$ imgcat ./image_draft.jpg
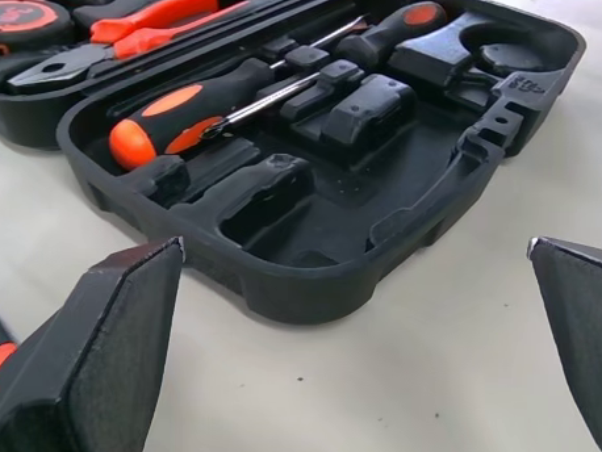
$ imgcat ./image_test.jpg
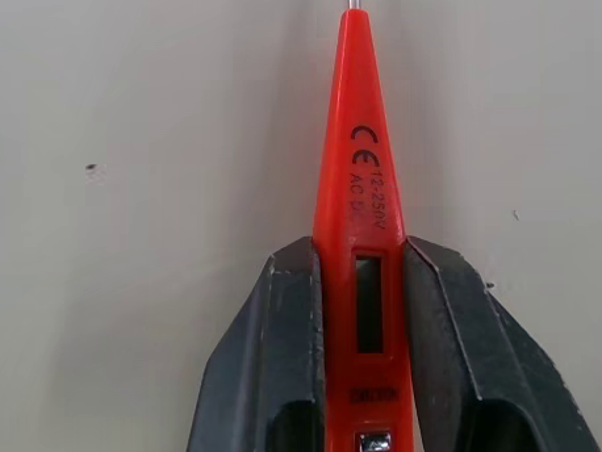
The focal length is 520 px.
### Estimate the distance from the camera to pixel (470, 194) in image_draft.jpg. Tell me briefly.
Approximately 18.1 centimetres.

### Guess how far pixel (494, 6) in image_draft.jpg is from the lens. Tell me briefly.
Estimated at 27.6 centimetres.

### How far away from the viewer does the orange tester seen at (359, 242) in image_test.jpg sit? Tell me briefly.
Roughly 8.8 centimetres from the viewpoint.

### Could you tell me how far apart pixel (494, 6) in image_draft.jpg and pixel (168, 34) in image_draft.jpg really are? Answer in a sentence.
The distance is about 17.1 centimetres.

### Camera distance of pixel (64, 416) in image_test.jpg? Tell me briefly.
9.0 centimetres or so.

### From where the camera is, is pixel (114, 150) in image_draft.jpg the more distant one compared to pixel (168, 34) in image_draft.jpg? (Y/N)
N

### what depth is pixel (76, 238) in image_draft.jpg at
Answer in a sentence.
That's 19.4 centimetres.

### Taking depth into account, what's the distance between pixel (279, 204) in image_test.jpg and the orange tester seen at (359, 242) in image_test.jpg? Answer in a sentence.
It's about 2.3 centimetres.

